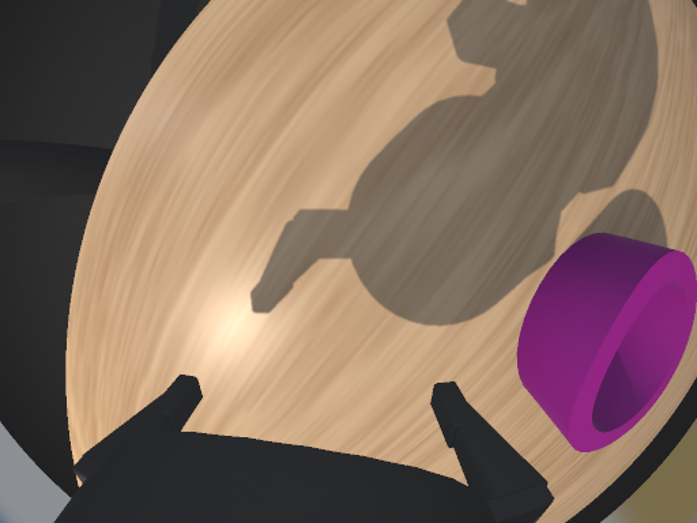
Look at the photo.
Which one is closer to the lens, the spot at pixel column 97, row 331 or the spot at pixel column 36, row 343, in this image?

The spot at pixel column 97, row 331.

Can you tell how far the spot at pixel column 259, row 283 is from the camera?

Roughly 113 millimeters.

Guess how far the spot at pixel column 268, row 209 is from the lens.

Roughly 106 millimeters.

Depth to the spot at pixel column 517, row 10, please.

Roughly 83 millimeters.

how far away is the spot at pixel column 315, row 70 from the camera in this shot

Roughly 94 millimeters.

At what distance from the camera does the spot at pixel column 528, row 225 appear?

Roughly 107 millimeters.

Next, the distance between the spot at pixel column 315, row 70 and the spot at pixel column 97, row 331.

Roughly 179 millimeters.

